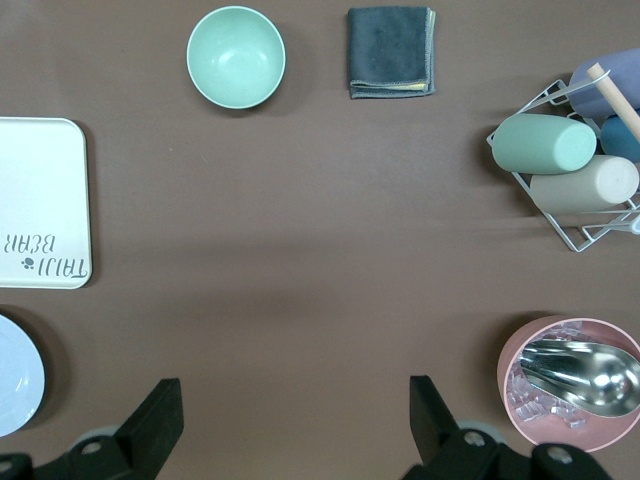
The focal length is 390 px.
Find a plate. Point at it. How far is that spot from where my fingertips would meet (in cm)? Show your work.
Where the fingertips would meet: pixel (296, 382), depth ~ 16.4 cm
Plate: pixel (45, 242), depth ~ 61.0 cm
Ahead = object depth - fingertip depth = 61.0 - 16.4 = 44.6 cm
Right of the fingertips ~ -43.0 cm
Down from the fingertips ~ -5.8 cm
Distance = sqrt(ahead**2 + right**2 + down**2) = sqrt(44.6**2 + (-43.0)**2 + (-5.8)**2) = 62.2 cm
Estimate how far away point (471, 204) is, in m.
0.59
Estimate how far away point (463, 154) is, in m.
0.58
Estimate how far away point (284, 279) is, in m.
0.61
